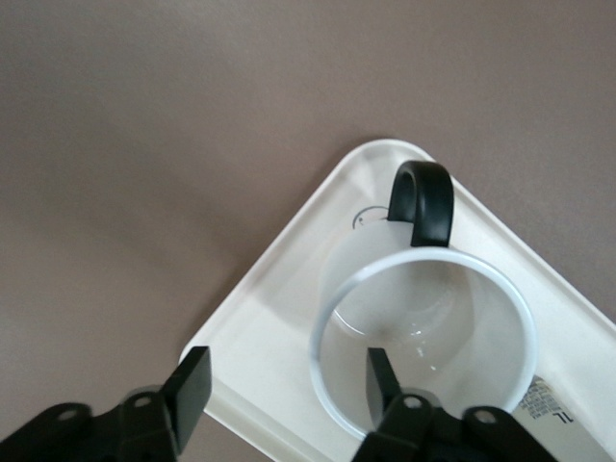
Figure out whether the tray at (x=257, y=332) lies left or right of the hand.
Hmm, left.
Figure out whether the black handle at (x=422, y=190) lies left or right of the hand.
Hmm, right.
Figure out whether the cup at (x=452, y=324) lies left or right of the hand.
Hmm, right.
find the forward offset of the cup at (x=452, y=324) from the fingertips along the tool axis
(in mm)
66 mm or so.
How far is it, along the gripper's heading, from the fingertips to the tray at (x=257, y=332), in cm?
About 8.1 cm along the axis.
